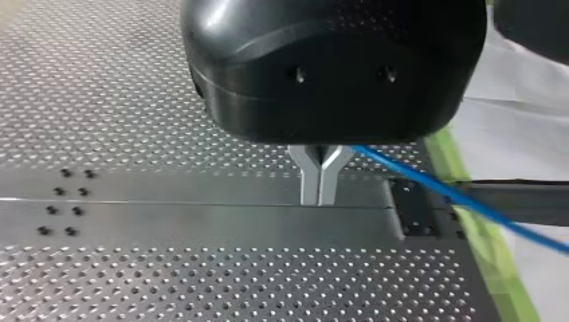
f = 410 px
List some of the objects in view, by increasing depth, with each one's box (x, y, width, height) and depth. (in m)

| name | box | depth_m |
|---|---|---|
| green tape | [427, 129, 112, 193] | 0.538 |
| black metal bracket | [391, 178, 49, 58] | 0.572 |

